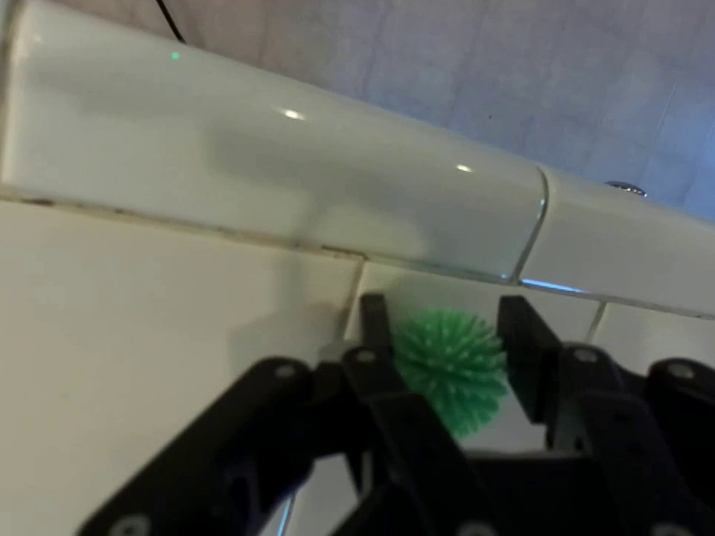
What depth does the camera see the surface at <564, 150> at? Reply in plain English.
The camera is separated from the surface at <564, 150> by 139.2 centimeters.

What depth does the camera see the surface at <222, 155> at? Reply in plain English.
The camera is separated from the surface at <222, 155> by 13.7 centimeters.

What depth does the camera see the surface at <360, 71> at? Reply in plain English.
The camera is separated from the surface at <360, 71> by 109.2 centimeters.

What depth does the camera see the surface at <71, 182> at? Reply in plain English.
The camera is separated from the surface at <71, 182> by 12.5 centimeters.

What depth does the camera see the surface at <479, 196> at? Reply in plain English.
The camera is separated from the surface at <479, 196> by 17.4 centimeters.

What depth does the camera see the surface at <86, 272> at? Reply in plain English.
The camera is separated from the surface at <86, 272> by 13.3 centimeters.

